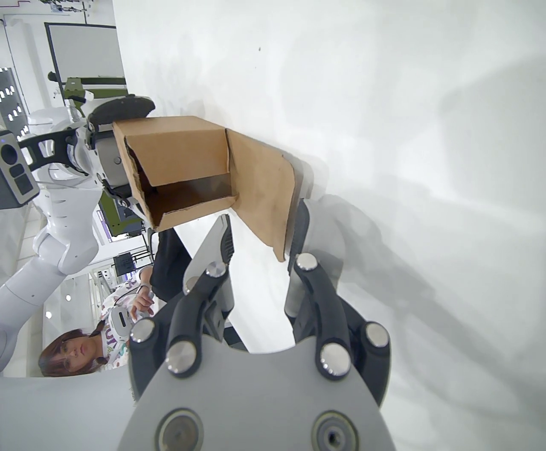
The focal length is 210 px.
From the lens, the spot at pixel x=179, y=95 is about 25 centimetres away.
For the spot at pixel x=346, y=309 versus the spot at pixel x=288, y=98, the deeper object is the spot at pixel x=288, y=98.
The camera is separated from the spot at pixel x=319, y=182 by 11 centimetres.
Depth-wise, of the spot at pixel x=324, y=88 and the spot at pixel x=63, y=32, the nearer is the spot at pixel x=324, y=88.
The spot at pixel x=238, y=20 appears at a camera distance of 12 centimetres.
